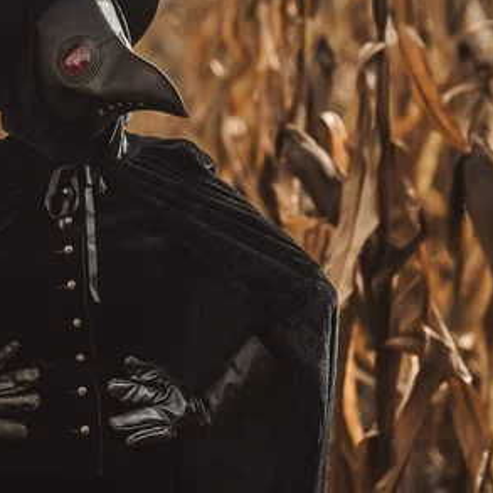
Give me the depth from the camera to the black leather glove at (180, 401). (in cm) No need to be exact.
Approximately 285 cm.
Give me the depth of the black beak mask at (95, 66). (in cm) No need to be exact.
Approximately 282 cm.
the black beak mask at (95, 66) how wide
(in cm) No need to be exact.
17 cm
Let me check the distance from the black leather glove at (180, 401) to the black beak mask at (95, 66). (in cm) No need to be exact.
Approximately 54 cm.
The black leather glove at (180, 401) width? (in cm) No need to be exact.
Roughly 11 cm.
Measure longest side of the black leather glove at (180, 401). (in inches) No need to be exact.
around 11 in
